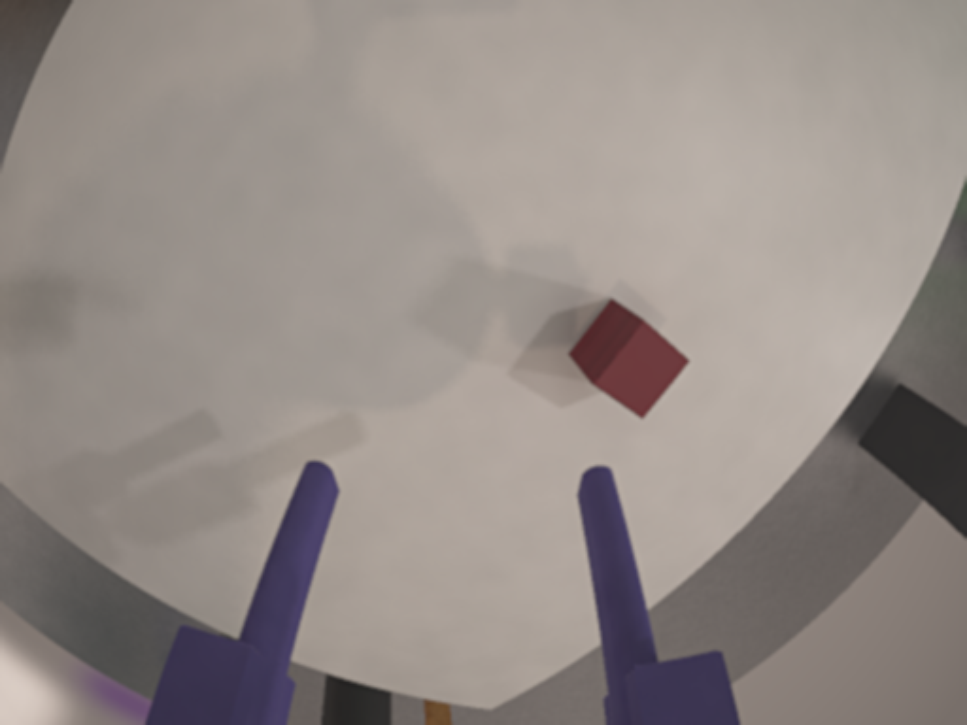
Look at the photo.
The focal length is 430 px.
the cube at x=627, y=359 lateral displacement from the gripper axis: right: 67 millimetres
pixel x=459, y=686 horizontal side vs hand: left
the cube at x=627, y=359 z-depth: 168 millimetres
pixel x=828, y=312 side relative to gripper (left/right): right
camera depth of pixel x=459, y=686: 330 millimetres
